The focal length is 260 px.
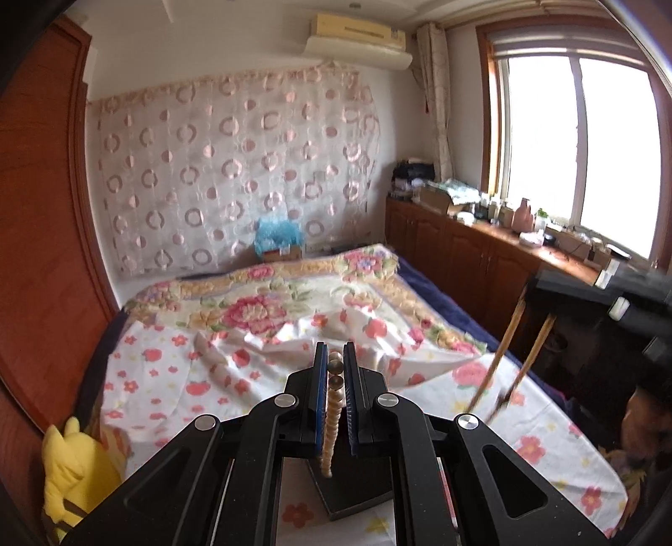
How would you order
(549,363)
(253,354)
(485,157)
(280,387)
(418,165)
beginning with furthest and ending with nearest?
(418,165) → (485,157) → (549,363) → (253,354) → (280,387)

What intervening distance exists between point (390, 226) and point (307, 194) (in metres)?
0.79

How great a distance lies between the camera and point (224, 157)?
1.56 metres

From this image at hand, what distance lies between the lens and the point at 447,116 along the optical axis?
1625 millimetres

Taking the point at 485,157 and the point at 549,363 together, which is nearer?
the point at 549,363

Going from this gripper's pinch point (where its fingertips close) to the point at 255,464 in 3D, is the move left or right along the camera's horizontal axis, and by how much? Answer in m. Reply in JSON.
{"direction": "left", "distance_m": 0.020}

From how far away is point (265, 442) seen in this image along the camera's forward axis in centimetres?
6.0

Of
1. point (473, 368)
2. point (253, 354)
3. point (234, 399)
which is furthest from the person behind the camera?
point (253, 354)

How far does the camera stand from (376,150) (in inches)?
75.85

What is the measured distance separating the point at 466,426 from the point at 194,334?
1013 millimetres

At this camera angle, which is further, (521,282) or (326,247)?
(326,247)

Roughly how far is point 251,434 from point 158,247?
208.7cm

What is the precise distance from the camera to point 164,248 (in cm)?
165.5

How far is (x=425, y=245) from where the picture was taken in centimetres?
184.0

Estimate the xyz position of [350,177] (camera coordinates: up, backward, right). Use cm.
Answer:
(86.6, -194.9, 12.0)

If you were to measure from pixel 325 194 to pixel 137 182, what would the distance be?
1.49 metres

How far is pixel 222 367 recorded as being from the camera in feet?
2.35

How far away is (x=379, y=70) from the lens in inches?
62.96

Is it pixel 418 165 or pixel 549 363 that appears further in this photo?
pixel 418 165

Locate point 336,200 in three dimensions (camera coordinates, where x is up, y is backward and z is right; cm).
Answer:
(68.5, -200.4, 0.5)

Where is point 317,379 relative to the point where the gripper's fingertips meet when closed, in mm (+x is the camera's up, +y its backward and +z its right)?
(0, 40, -6)

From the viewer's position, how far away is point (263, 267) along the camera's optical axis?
4.364ft

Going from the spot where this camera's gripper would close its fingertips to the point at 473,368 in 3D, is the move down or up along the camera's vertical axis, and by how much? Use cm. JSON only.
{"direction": "down", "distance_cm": 11.5}

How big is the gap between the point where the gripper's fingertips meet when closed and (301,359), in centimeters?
68.8

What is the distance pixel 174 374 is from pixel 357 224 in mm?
1837

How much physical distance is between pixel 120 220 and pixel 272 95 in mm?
1471

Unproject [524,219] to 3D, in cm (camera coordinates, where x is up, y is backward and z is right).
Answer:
(40.3, -121.6, 114.3)
